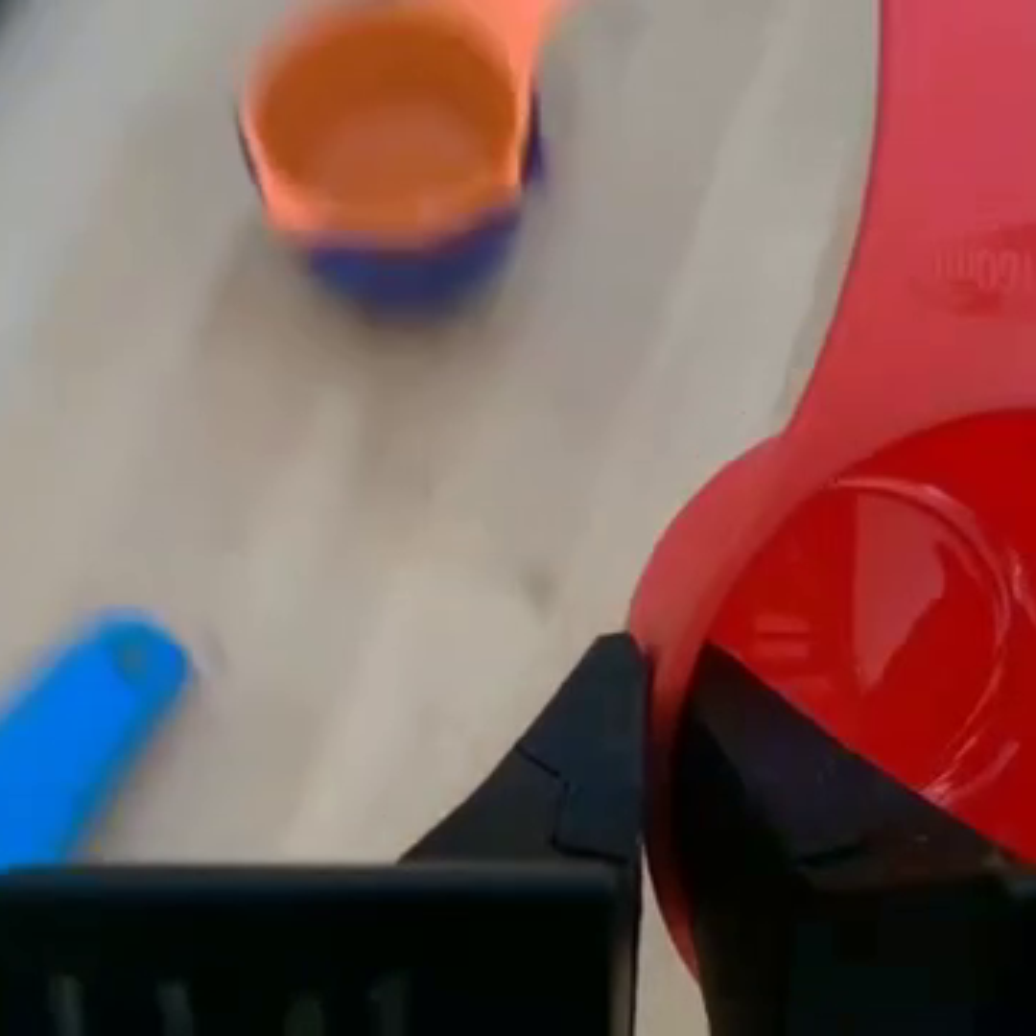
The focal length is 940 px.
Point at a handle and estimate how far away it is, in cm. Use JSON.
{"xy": [1, 807], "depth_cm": 23.9}
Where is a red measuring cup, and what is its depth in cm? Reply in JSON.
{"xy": [1005, 565], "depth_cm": 12.4}
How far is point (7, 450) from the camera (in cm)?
29.1
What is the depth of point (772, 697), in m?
0.085
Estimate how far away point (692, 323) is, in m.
0.323
